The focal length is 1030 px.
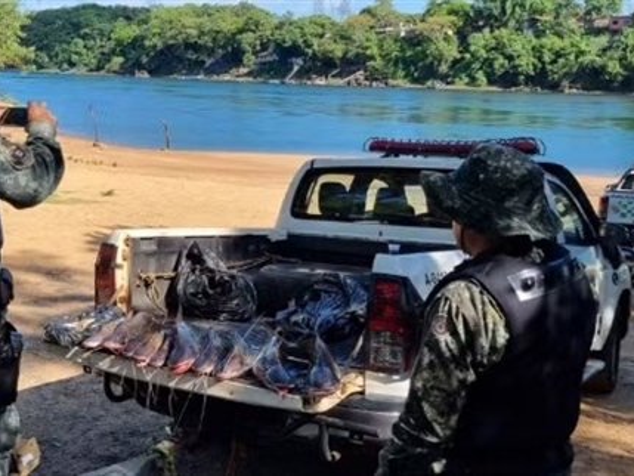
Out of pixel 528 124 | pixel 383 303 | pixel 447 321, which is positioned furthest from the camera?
pixel 528 124

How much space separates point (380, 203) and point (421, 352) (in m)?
3.71

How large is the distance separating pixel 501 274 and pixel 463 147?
12.6 feet

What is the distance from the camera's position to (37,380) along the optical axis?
21.5 feet

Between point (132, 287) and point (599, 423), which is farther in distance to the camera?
point (599, 423)

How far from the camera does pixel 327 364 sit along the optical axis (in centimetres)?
431

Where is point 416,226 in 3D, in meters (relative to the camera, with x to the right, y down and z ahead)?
(0.57, -0.06, 5.93)

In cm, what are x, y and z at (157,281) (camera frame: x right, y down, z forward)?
(-83, 23, 535)

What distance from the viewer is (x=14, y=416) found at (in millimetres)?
3584

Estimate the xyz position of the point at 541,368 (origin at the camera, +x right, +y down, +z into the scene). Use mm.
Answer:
(531, 310, 2460)

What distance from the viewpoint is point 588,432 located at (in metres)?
6.08

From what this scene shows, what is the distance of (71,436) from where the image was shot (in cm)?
550

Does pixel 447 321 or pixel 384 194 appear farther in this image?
pixel 384 194

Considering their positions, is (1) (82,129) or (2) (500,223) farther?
(1) (82,129)

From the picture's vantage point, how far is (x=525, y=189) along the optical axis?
2.53 meters

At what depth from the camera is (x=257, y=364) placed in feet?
14.4

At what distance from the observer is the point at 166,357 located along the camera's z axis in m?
4.54

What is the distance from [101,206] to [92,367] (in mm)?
11643

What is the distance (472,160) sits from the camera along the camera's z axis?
2588 millimetres

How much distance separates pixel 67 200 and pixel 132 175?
599cm

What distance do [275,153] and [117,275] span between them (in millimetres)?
35622

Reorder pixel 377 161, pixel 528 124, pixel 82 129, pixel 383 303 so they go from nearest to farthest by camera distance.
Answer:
1. pixel 383 303
2. pixel 377 161
3. pixel 82 129
4. pixel 528 124

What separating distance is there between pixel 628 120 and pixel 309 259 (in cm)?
6246
